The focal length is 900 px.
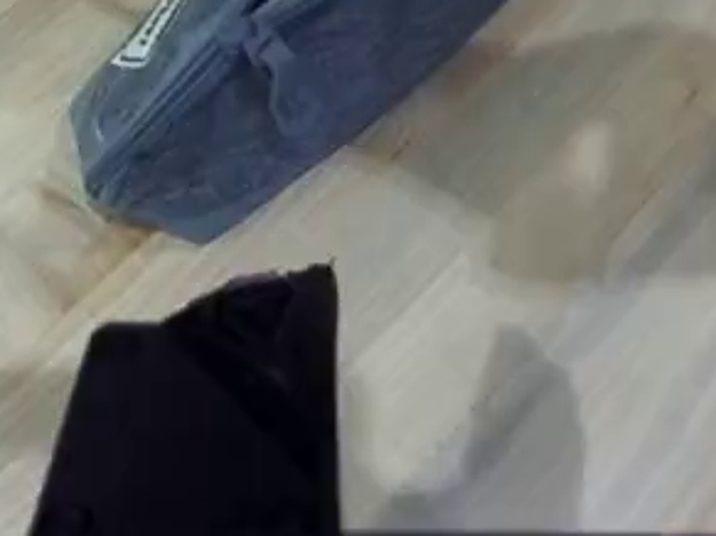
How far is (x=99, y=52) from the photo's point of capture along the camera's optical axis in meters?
0.35

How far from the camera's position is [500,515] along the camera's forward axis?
1.175ft

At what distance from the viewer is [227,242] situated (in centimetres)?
35.3

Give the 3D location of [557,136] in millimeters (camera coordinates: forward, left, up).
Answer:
(396, -88, 58)

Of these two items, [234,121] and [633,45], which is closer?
[234,121]

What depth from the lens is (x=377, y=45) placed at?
0.32 metres

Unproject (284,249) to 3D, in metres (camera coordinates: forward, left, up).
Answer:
(0.357, 0.030, 0.008)

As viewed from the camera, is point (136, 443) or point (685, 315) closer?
point (136, 443)

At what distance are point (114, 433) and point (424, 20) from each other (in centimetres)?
23.4

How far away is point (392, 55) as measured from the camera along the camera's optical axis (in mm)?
331

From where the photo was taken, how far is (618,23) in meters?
0.41

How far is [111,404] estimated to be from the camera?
0.14 m

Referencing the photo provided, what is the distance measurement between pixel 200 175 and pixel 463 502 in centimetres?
16.3

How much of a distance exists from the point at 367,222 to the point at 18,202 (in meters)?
0.14

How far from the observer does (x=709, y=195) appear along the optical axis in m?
0.41

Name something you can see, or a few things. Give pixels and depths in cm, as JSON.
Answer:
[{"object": "bag", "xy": [326, 6], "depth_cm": 28.9}]

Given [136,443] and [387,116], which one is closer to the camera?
[136,443]

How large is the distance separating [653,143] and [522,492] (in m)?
0.17
